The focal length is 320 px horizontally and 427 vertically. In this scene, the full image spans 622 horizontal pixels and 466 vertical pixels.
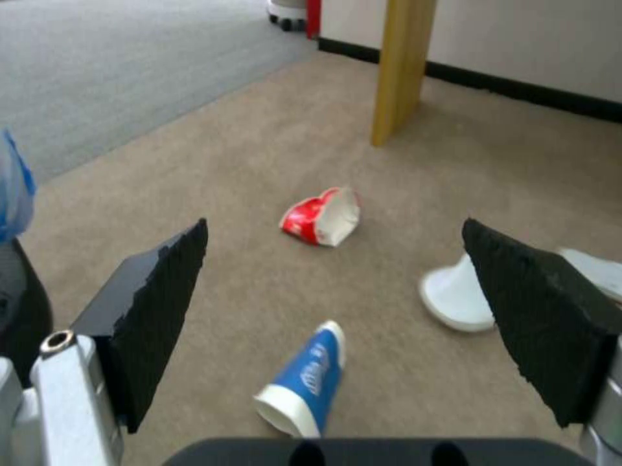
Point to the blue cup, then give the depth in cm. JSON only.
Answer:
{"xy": [300, 382], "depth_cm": 39.4}

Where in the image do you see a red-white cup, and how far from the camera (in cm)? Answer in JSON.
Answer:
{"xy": [322, 217], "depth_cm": 64.4}

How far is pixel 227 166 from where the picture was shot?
33.28 inches

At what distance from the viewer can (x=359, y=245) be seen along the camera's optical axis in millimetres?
653

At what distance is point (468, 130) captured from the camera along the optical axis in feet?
3.553

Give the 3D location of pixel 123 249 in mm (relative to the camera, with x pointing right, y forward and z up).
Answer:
(-376, 616, -22)

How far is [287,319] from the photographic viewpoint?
0.522m

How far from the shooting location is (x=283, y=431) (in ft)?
1.306

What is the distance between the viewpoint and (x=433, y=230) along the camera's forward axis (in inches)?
27.63

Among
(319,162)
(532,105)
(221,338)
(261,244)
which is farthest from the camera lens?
(532,105)

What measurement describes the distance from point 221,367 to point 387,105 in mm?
727

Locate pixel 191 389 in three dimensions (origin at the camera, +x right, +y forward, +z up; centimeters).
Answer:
(-16.9, 43.3, -16.1)

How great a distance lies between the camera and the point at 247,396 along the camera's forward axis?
0.432m

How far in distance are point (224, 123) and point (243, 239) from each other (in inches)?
18.98

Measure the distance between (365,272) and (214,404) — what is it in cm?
31.7

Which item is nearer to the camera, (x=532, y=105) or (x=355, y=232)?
(x=355, y=232)

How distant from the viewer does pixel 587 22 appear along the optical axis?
3.650 feet

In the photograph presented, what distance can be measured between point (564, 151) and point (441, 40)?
25.15 inches

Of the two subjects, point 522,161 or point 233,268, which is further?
point 522,161
